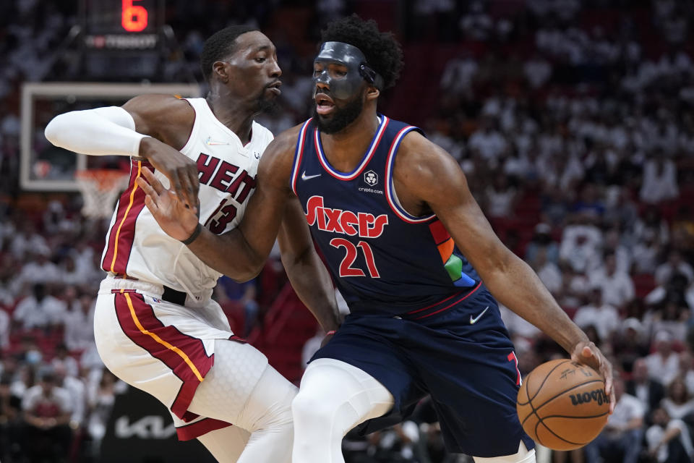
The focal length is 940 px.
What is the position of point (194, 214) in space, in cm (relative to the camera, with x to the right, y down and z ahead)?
(-69, -8, 427)

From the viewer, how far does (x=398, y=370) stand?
4.44 metres

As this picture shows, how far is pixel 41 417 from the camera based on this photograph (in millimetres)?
11625

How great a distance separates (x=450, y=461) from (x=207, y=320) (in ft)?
20.9

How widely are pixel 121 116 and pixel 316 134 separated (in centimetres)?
93

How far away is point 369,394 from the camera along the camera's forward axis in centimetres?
425

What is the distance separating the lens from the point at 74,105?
35.4 feet

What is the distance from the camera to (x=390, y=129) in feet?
14.4

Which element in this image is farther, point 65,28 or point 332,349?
point 65,28

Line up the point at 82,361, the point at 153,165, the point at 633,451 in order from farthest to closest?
1. the point at 82,361
2. the point at 633,451
3. the point at 153,165

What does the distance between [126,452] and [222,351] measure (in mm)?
6268

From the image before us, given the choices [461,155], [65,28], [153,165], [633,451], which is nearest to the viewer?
[153,165]

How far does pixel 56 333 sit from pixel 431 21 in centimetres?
1240

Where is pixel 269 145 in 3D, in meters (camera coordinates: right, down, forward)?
(-0.39, -0.43, 4.67)

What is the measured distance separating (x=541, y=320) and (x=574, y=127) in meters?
14.8

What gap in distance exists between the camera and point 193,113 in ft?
15.2

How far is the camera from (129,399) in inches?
404

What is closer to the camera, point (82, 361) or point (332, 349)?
point (332, 349)

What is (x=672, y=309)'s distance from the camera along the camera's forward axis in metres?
12.8

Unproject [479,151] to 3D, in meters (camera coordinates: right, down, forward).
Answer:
(2.54, -1.53, 17.92)

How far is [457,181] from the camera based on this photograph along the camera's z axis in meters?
4.22

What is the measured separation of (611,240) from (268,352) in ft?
18.5

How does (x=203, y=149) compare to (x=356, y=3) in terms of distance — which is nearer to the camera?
(x=203, y=149)
